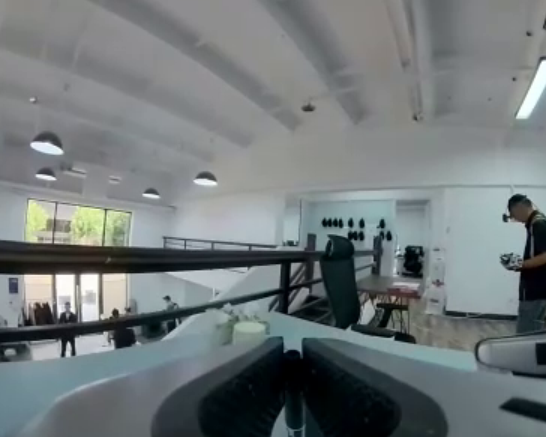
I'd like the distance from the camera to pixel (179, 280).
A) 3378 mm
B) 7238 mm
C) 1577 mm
B
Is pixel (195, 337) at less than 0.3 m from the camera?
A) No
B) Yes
A
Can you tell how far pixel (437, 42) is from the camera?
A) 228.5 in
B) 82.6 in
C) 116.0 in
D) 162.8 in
B
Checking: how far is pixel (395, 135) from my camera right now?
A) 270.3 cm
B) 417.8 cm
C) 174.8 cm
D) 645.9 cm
B
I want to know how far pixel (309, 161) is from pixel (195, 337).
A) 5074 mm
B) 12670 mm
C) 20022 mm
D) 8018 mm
A
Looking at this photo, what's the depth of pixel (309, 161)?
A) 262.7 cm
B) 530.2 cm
B
